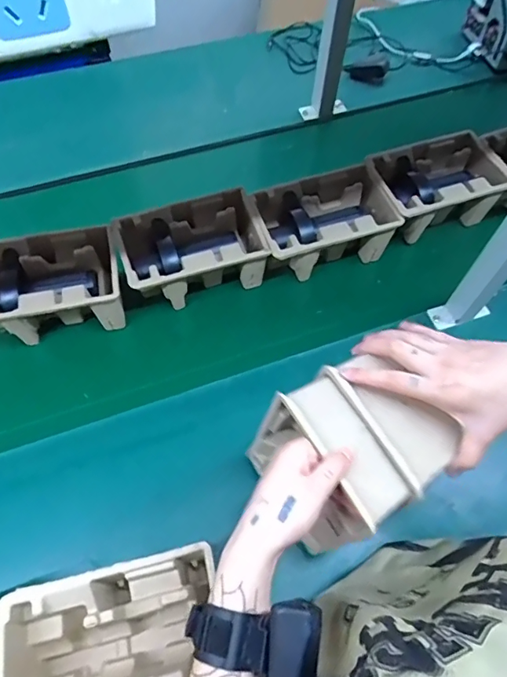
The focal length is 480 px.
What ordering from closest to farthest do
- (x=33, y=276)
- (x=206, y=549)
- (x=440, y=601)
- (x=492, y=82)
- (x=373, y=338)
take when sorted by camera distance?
(x=440, y=601) < (x=373, y=338) < (x=206, y=549) < (x=33, y=276) < (x=492, y=82)

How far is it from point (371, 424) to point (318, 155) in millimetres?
838

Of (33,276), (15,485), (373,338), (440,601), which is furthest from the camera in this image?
(33,276)

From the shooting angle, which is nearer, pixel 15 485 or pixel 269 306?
pixel 15 485

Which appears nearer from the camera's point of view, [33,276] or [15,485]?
[15,485]

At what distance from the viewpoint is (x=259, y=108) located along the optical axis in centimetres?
104.9

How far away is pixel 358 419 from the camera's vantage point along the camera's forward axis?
17.10 inches

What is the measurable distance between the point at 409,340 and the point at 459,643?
258 millimetres

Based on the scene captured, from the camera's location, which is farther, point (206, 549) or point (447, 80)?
point (447, 80)

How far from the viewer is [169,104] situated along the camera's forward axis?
3.675ft

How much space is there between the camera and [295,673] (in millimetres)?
316

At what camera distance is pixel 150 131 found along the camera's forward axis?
3.760 ft

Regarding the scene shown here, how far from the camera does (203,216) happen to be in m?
0.775

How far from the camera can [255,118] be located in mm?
1060

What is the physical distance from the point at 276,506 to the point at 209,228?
531 millimetres

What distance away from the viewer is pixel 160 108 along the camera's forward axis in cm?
113.2

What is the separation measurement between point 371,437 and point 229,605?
7.15 inches

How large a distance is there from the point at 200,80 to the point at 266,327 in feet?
2.068

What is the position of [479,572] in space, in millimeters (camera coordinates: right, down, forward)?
(155, 160, 329)

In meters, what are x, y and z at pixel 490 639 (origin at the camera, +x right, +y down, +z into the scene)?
(0.122, 0.155, 0.247)

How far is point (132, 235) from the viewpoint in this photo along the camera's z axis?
2.426 feet

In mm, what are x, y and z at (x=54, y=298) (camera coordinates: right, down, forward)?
(-285, -57, 687)

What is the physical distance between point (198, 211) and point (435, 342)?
1.507 feet
